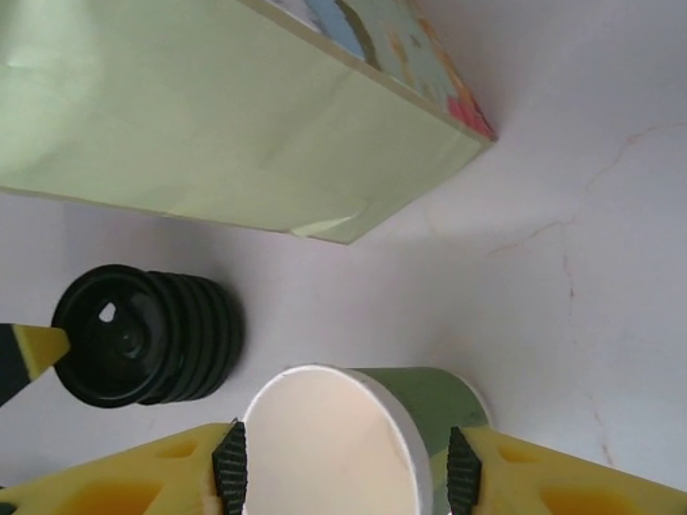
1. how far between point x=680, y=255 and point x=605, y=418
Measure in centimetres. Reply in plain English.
I'd say 8.0 cm.
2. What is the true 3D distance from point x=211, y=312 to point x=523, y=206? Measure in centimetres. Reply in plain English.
Somewhere around 20.8 cm.
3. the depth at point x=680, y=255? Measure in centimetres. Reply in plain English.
Estimated at 22.8 cm.
